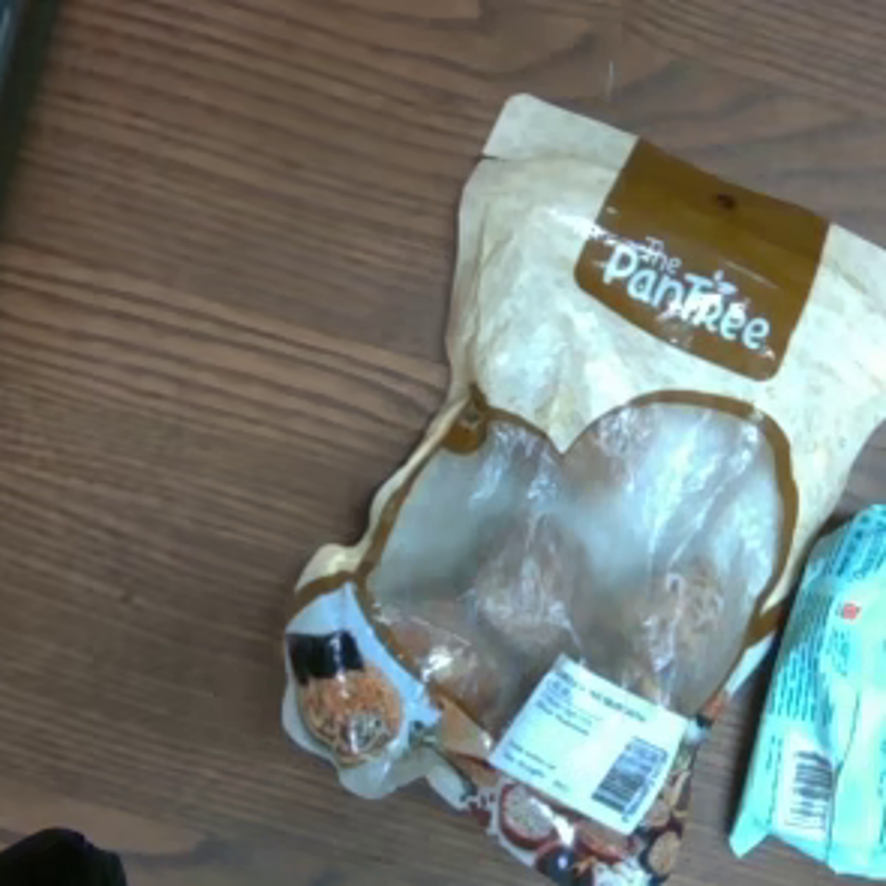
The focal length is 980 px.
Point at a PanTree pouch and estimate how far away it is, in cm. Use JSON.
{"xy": [689, 331], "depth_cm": 29.2}
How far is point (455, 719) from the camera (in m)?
0.283
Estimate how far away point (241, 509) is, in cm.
30.7
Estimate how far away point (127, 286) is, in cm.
30.6
